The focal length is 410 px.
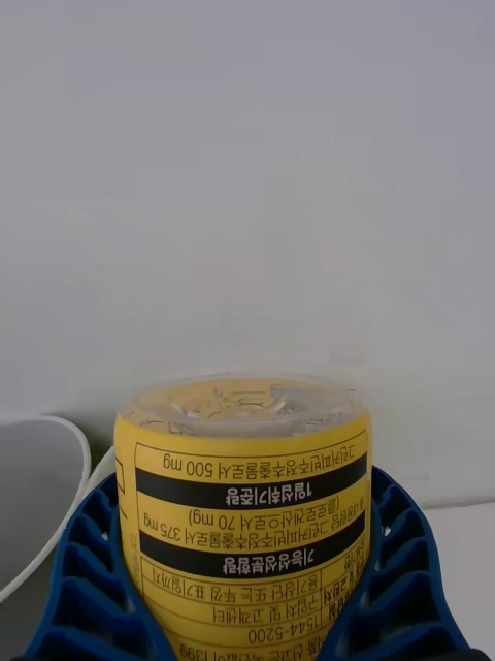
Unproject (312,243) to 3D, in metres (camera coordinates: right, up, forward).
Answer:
(0.051, 0.066, 0.297)

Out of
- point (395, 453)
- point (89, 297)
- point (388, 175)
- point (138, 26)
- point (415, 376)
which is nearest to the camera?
point (138, 26)

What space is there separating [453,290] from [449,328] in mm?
38

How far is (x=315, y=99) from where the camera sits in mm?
241

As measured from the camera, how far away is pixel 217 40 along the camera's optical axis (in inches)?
8.86

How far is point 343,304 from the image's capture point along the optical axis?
327 millimetres

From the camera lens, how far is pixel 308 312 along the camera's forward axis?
1.092ft

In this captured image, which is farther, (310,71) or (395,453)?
(395,453)

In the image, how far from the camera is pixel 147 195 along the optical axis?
0.277 m

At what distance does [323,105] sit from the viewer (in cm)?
24.3

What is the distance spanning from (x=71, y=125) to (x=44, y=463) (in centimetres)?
31.9

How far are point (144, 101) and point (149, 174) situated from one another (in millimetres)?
43

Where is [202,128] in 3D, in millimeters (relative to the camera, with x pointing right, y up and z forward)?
(-25, 128, 251)

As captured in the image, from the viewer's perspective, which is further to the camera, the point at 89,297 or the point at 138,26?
the point at 89,297

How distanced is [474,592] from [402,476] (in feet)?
0.403

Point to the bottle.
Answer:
(249,497)

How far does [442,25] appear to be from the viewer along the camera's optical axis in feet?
0.718

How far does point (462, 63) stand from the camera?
229mm
